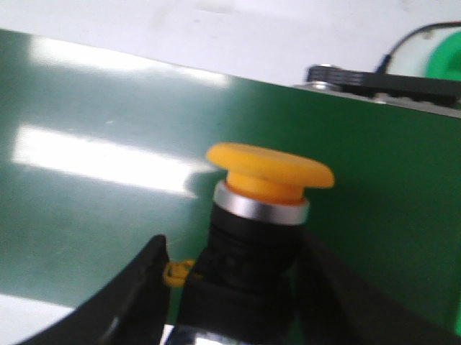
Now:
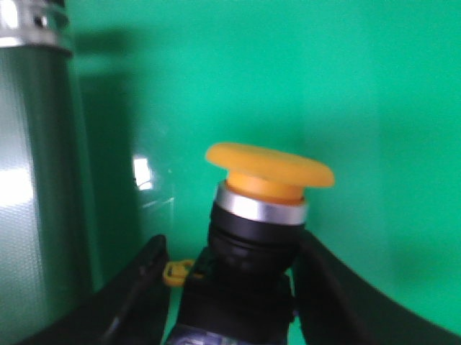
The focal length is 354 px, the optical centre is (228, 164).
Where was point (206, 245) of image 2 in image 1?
on the gripper
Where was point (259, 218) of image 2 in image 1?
moved
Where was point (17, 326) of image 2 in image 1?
[445, 272]
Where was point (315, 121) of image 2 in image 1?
out of view
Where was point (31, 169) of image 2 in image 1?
out of view
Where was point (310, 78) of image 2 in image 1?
out of view
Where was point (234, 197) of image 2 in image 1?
moved
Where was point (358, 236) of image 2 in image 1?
out of view
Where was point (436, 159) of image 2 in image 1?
out of view
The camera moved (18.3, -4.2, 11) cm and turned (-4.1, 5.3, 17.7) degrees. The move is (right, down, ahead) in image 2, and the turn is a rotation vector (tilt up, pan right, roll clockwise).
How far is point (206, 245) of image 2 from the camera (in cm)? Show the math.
In image 1: it moves with the camera, so can't triangulate
Depth ≈ 10.4 cm
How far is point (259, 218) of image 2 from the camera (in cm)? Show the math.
In image 1: it moved, so can't triangulate
Depth ≈ 9.8 cm
